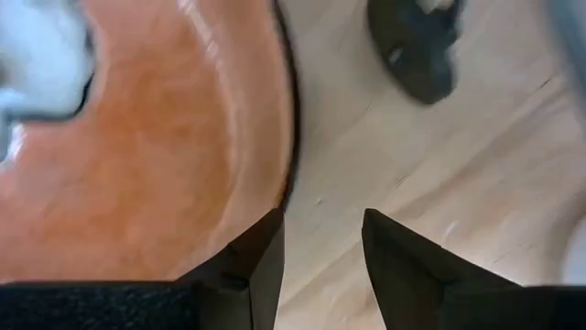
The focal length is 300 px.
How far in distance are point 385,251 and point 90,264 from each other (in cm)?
14.3

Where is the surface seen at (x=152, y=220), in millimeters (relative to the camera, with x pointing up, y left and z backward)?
(-25, 68, -140)

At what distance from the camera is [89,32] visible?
124mm

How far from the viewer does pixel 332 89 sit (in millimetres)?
132

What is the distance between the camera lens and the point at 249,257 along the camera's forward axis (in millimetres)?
66

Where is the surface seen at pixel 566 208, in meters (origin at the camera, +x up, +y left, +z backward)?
(-0.019, -0.130, -0.141)

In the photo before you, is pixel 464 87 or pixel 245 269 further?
pixel 464 87

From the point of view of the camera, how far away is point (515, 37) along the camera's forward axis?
0.412ft

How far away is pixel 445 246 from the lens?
14.7 cm

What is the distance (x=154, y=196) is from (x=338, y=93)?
97mm

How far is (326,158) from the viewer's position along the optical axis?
139 millimetres

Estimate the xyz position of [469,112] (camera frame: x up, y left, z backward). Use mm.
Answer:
(25, -78, -133)

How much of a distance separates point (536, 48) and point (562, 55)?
0.012 meters

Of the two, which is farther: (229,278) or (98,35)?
(98,35)

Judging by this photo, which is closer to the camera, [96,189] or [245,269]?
[245,269]

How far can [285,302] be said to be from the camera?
0.156m

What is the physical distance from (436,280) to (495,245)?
111 mm

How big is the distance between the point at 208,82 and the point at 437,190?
0.116 meters

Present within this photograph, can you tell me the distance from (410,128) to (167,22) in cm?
11.6

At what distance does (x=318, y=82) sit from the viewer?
132 mm

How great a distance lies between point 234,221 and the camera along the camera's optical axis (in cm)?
14.1
